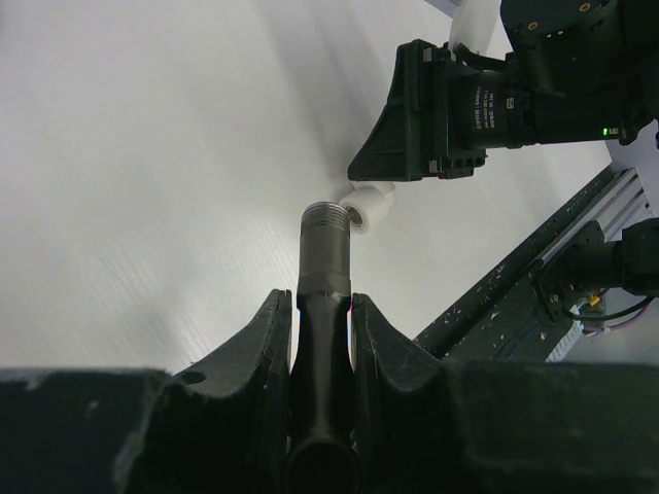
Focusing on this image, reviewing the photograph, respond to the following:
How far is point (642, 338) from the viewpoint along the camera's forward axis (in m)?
0.660

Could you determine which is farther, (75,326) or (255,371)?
(75,326)

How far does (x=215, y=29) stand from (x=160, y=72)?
0.223 ft

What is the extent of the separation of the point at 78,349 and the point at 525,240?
0.514 meters

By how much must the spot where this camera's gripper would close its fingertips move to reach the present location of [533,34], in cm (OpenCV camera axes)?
(10.4, -12.4, 4.8)

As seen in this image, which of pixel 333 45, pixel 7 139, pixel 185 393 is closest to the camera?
pixel 185 393

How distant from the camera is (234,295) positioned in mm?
321

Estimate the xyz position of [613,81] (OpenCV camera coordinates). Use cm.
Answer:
(15.7, -9.3, 22.2)

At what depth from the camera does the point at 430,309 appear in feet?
1.406

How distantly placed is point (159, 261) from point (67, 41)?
0.552 feet

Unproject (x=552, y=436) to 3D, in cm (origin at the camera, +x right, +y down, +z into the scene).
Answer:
(1.7, 1.4, 3.0)

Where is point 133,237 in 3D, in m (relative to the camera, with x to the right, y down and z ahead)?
(-0.141, -0.009, 0.288)

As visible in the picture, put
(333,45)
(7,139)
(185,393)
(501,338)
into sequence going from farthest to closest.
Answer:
(501,338), (333,45), (7,139), (185,393)

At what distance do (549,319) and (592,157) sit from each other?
1.036ft

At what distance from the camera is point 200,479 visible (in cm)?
5.2

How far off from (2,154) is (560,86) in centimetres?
34.1

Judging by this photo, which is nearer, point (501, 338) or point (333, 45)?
point (333, 45)

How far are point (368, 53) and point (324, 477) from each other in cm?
42.7

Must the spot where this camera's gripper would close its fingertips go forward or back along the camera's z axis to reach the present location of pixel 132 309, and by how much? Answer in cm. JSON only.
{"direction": "forward", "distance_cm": 13.2}

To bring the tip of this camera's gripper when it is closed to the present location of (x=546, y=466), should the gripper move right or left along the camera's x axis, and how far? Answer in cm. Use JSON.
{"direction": "right", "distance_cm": 1.9}

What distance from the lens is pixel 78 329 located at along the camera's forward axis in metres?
0.263

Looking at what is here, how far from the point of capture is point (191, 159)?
1.040 ft

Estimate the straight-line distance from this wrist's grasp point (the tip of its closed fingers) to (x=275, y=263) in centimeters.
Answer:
19.8

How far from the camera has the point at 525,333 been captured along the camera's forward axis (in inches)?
19.63

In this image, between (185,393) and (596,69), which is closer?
(185,393)

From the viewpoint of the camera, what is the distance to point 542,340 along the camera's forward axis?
1.682ft

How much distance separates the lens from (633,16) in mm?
190
